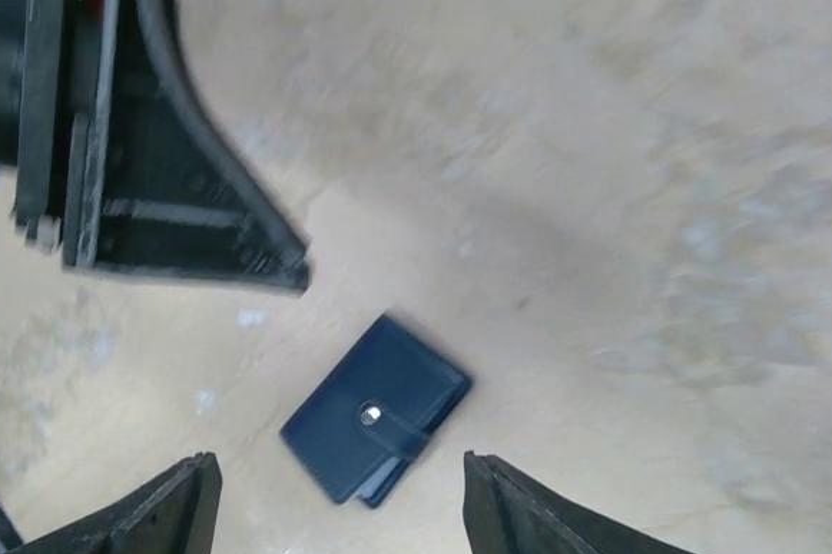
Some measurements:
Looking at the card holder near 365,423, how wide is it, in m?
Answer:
roughly 0.108 m
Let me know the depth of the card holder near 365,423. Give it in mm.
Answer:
Around 384 mm.
